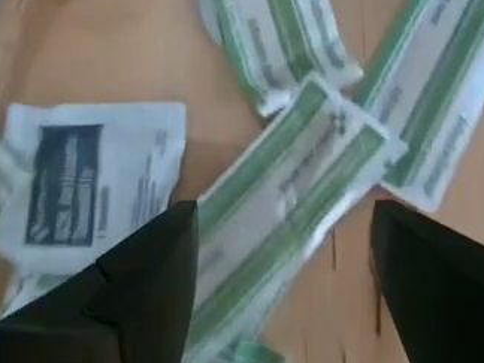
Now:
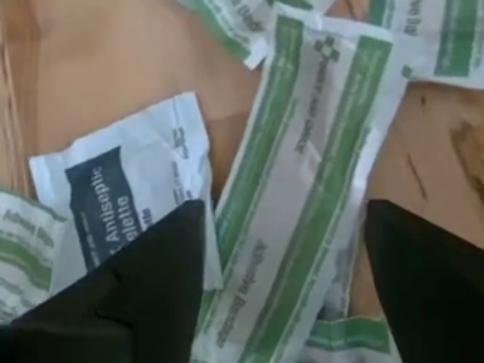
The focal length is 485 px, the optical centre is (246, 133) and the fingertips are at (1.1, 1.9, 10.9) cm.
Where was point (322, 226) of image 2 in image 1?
[276, 256]
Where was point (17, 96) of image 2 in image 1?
[20, 41]
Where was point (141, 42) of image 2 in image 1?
[160, 50]
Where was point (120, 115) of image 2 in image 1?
[112, 99]
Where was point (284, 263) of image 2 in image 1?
[233, 275]
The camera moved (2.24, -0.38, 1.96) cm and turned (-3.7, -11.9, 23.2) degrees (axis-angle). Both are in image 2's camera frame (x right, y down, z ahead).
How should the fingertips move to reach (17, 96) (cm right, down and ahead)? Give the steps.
In image 1: (20, 41)
Lens distortion: small
Without the rotation = (20, 41) rotated by (3.7, 11.9, -23.2) degrees = (107, 88)
Parallax in x = 107 - 17 = 90 px
Pixels from centre = 107 - 246 = -139 px
Depth = (focal length * move right - pixels from centre * move ahead) / parallax = (485 * 2.24 - (-139) * 1.96) / 90 = (1086.4 - (-272.44)) / 90 = 1358.84 / 90 = 15.1 cm
Right of the camera = (x - centre x) * depth / focal length = (17 - 246) * 15.1 / 485 = -7.1 cm
Down from the camera = (y - centre y) * depth / focal length = (96 - 133) * 15.1 / 485 = -1.2 cm
From the fingertips = (right, down, depth) - fingertips = (-7.1, -1.2, 15.1) - (1.1, 1.9, 10.9) = (-8.2, -3.1, 4.2) cm
Would closing now pinch that exact spot? no
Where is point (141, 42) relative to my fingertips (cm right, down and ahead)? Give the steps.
In image 1: (160, 50)
Lens distortion: small
Without the rotation = (160, 50) rotated by (3.7, 11.9, -23.2) degrees = (227, 41)
Parallax in x = 227 - 141 = 86 px
Pixels from centre = 227 - 246 = -19 px
Depth = (focal length * move right - pixels from centre * move ahead) / parallax = (485 * 2.24 - (-19) * 1.96) / 86 = (1086.4 - (-37.24)) / 86 = 1123.64 / 86 = 13.1 cm
Right of the camera = (x - centre x) * depth / focal length = (141 - 246) * 13.1 / 485 = -2.8 cm
Down from the camera = (y - centre y) * depth / focal length = (42 - 133) * 13.1 / 485 = -2.5 cm
From the fingertips = (right, down, depth) - fingertips = (-2.8, -2.5, 13.1) - (1.1, 1.9, 10.9) = (-3.9, -4.4, 2.2) cm
Would closing now pinch that exact spot? no
